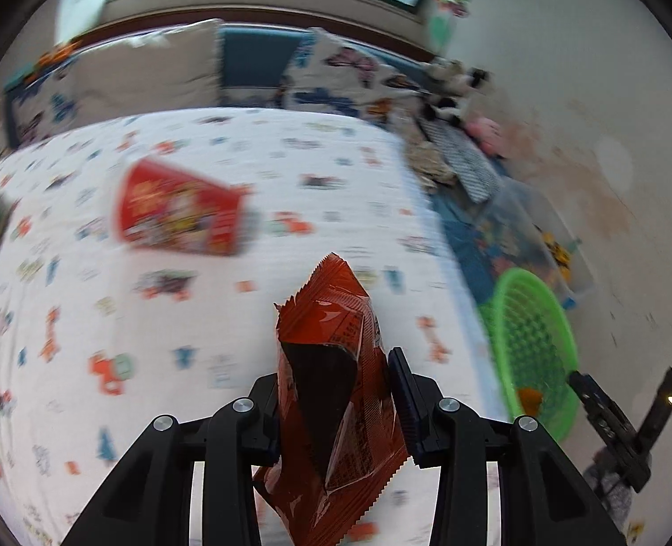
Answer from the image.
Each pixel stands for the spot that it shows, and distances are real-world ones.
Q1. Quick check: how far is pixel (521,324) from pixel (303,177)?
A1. about 453 mm

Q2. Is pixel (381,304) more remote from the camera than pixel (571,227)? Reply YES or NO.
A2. NO

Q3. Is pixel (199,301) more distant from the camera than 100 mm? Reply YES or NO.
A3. YES

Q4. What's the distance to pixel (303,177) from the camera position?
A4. about 325 mm

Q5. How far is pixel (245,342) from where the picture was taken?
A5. about 202 mm

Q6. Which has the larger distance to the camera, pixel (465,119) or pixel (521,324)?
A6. pixel (465,119)

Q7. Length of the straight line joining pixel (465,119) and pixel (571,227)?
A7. about 622 mm

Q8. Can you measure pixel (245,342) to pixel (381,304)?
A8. about 131 mm

